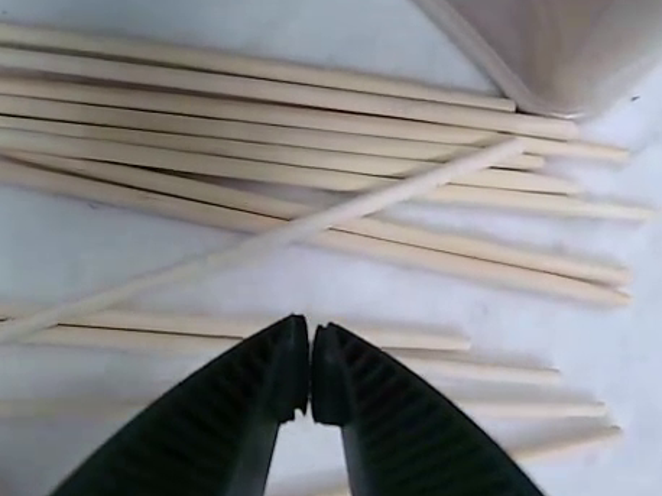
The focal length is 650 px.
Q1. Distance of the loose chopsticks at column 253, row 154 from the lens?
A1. 189 millimeters

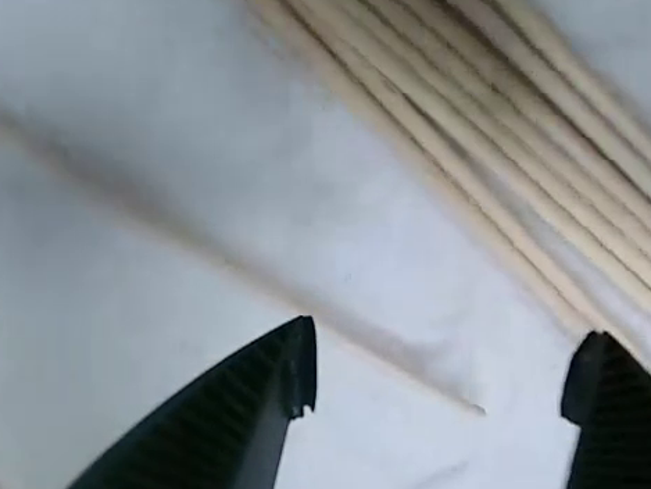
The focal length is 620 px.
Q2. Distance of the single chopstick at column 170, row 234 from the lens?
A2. 171 millimeters

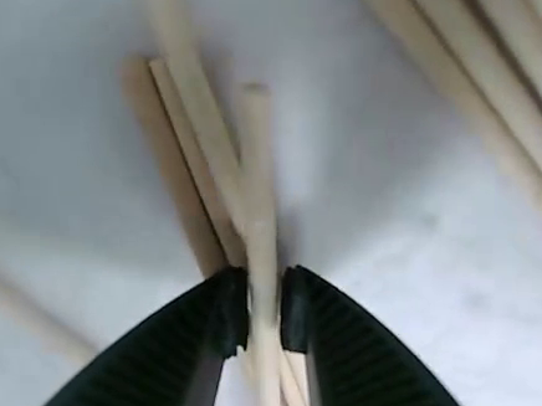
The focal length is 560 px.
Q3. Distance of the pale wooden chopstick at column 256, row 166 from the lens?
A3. 105 millimeters

